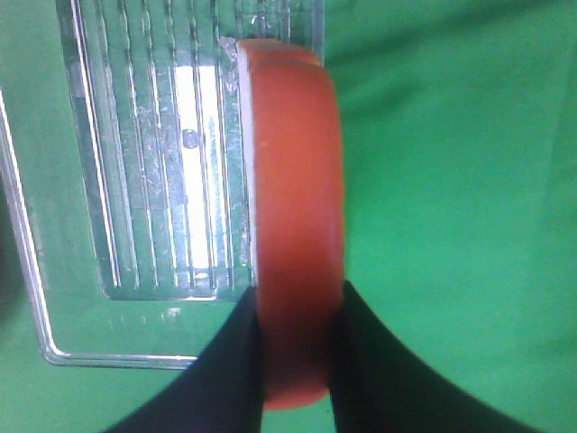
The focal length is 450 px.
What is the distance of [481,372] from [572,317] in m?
0.06

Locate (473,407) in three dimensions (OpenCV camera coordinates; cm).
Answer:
(2.7, 3.0, 6.5)

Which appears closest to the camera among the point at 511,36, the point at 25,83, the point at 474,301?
the point at 511,36

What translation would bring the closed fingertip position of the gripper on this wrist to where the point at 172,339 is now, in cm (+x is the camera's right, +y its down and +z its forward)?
(-5.9, 4.0, 11.2)

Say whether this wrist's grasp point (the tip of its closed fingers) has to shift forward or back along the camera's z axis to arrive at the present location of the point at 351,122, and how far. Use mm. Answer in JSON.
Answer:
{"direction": "forward", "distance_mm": 103}

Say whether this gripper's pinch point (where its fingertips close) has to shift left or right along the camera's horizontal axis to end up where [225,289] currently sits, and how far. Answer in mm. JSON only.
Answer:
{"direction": "left", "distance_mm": 36}

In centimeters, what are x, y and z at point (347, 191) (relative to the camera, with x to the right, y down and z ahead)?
(3.1, -0.5, 23.5)

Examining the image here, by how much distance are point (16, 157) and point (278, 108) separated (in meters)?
0.21

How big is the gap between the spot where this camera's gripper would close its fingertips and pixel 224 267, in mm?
137

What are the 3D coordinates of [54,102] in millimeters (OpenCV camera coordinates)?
(-118, -50, 229)

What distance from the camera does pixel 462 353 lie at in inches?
10.21

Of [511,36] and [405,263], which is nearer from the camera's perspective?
[511,36]

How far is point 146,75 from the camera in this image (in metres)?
0.22

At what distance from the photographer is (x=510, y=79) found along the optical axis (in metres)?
0.21

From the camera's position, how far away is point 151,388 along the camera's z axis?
0.926 ft

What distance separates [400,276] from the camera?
0.812 feet

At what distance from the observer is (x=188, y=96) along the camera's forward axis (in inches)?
8.89

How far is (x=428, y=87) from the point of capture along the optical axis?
0.708 ft

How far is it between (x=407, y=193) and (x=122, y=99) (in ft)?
0.50

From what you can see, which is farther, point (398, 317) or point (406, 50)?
point (398, 317)

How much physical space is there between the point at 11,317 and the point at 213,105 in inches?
7.11

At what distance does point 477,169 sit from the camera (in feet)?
0.74

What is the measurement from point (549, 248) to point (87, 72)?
0.825 feet

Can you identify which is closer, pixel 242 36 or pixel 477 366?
pixel 242 36

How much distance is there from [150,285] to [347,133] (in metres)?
0.14

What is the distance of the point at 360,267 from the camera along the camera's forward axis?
24.8 cm

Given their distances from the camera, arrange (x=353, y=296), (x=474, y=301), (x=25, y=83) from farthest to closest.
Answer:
(x=474, y=301) → (x=25, y=83) → (x=353, y=296)
